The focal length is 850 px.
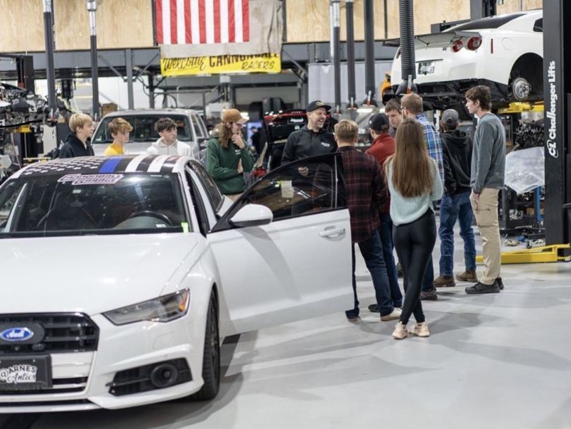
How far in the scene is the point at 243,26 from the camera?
2087cm

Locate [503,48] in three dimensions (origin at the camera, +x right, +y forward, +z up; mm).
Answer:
(2729, 10687, 2083)

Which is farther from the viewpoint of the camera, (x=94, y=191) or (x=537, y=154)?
(x=537, y=154)

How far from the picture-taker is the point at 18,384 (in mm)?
3943

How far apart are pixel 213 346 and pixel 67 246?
993 mm

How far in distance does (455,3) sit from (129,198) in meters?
19.0

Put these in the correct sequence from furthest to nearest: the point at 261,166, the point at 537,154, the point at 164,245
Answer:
the point at 261,166
the point at 537,154
the point at 164,245

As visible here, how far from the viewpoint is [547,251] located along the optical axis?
366 inches

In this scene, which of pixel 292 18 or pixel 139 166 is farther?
pixel 292 18

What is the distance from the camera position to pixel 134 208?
5.13m

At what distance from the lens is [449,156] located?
7763 millimetres

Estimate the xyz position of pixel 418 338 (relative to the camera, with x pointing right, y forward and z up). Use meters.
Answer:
(0.94, 6.03, -0.88)

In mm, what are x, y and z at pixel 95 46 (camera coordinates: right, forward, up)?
(-4243, 18965, 3744)

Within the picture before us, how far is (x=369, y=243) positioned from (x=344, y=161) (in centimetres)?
64

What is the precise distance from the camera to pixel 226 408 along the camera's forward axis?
455cm

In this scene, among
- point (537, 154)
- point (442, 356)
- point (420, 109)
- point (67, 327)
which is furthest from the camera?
point (537, 154)

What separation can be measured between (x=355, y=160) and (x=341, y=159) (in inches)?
9.7

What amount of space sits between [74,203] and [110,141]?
310 inches

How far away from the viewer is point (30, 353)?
3.94 meters

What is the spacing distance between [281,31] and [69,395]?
18.9m

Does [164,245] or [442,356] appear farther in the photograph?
[442,356]

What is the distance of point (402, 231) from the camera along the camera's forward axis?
5.84 m

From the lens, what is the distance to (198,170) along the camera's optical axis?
19.4 ft
